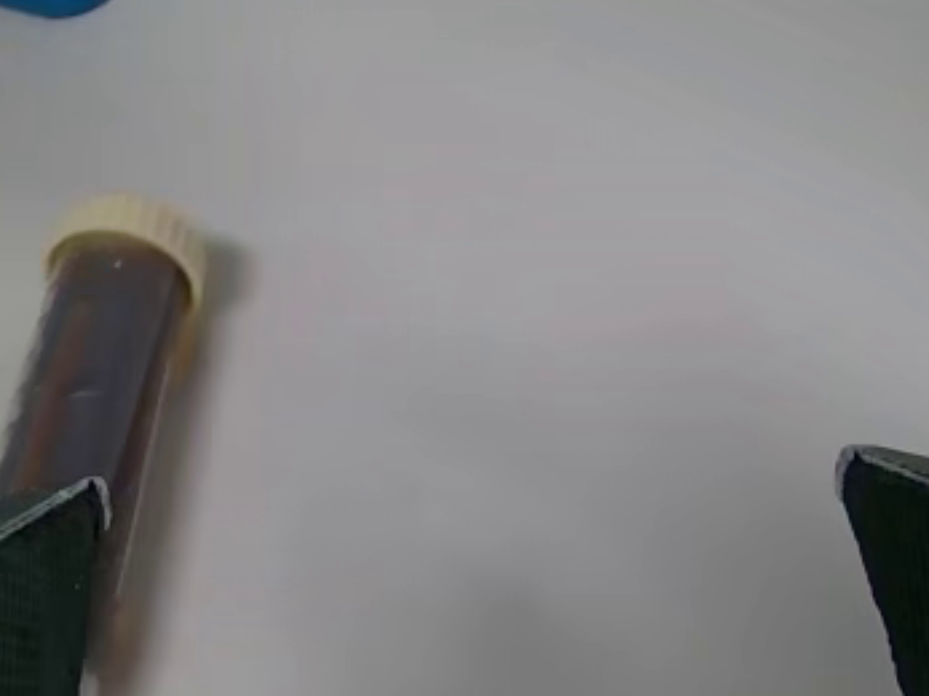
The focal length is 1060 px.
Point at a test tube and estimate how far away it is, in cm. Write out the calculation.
Position in the image: (124, 298)
Opposite edges: (12, 426), (149, 453)
Span in the image = √((149 − 12)² + (453 − 426)²) = 140 px
True span ≈ 2.5 cm
Distance = focal length × true span ÷ span in the image = 1060 × 2.5 ÷ 140 = 18.9 cm
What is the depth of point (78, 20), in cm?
32.6
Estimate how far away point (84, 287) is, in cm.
20.8
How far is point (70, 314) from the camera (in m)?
0.204
